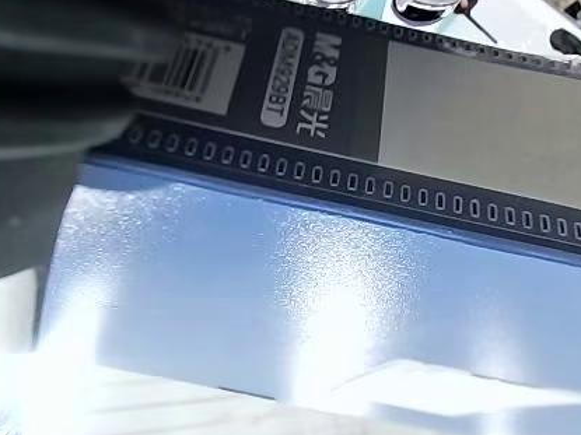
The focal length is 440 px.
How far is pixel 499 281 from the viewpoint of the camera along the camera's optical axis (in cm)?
12.2

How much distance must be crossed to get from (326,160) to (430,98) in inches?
1.31

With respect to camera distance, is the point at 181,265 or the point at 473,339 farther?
the point at 473,339

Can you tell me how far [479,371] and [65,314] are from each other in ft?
0.509

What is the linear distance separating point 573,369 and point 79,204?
0.584 feet

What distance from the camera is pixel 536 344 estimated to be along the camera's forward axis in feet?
0.509

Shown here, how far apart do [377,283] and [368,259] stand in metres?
0.013

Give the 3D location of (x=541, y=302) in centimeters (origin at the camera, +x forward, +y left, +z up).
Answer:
(13.0, -6.6, -2.3)

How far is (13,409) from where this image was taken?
0.116 metres

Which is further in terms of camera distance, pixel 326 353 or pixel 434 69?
pixel 326 353

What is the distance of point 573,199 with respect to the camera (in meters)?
0.118

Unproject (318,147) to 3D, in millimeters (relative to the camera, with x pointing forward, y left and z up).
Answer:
(102, -6, 16)

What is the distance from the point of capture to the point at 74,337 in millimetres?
174

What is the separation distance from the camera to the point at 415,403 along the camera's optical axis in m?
0.197

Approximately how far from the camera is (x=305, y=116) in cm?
10.3

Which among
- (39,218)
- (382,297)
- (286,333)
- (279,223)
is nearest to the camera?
(39,218)

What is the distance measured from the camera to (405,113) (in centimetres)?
11.1

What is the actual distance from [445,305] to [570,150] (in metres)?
0.051

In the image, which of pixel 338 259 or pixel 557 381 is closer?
pixel 338 259

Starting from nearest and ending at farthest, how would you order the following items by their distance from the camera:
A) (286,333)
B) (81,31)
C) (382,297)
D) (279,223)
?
(81,31), (279,223), (382,297), (286,333)

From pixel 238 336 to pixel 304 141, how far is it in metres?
0.103

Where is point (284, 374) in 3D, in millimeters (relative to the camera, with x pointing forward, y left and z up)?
(191, 3, -66)

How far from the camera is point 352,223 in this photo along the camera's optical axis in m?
0.102
